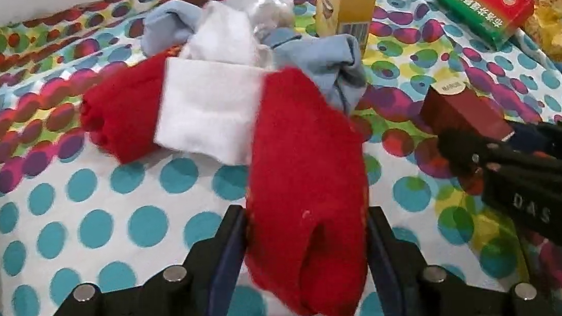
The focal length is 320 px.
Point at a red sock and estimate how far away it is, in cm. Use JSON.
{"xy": [308, 176], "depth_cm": 10.0}
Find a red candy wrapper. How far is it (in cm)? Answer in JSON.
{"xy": [485, 1], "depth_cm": 29.0}
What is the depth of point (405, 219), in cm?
16.7
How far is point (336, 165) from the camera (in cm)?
10.3
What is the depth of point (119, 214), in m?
0.154
